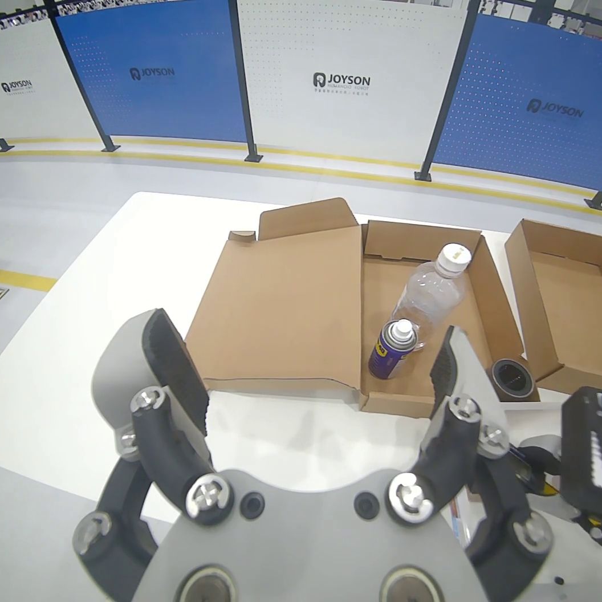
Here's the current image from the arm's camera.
Suppose the bottle at [435, 289] gets bumped leftward in the photo. Does that move it toward the centre? Answer: yes
Someone directly in front of the camera, looking back at it, wants to face the bottle at [435, 289]. Should they turn left or right? Answer: left
Which side of the photo is the corrugated cardboard box at [584, 289] not on, left or right? Answer: left
